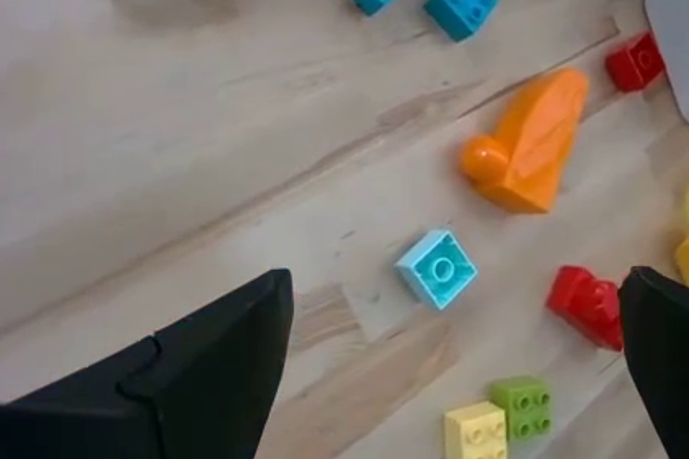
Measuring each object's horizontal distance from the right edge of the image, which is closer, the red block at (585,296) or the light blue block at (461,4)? the red block
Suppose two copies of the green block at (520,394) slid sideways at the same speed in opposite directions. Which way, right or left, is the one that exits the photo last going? left
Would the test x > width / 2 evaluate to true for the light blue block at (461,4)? yes
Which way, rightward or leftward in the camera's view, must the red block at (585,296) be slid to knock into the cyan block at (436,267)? leftward
